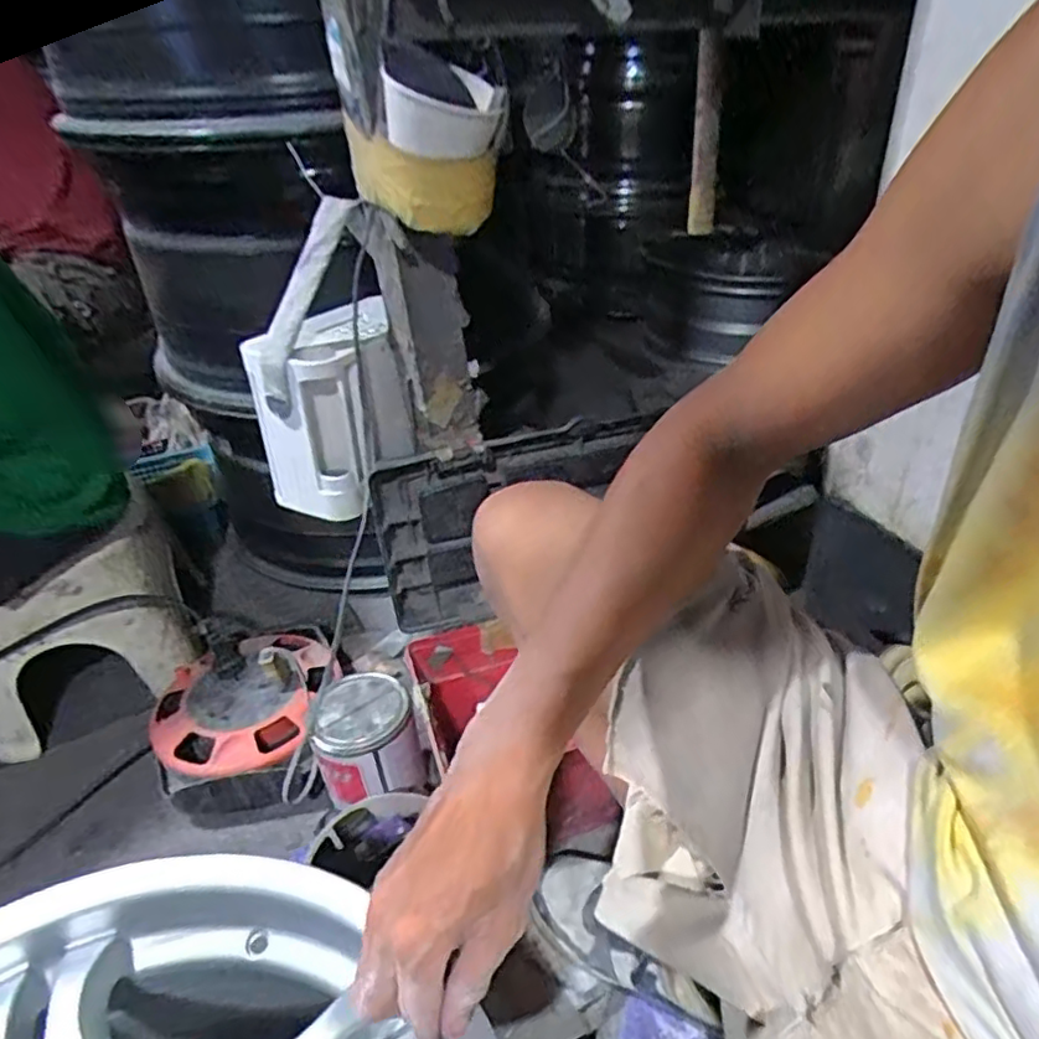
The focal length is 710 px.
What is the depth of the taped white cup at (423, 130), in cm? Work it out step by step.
Edge pixels: (419, 46), (419, 232)
Physical size ≈ 13.5 cm
Size in pixels = 232 − 46 = 186 px
Distance = focal length × physical size ÷ size in pixels = 710 × 13.5 ÷ 186 = 51.5 cm
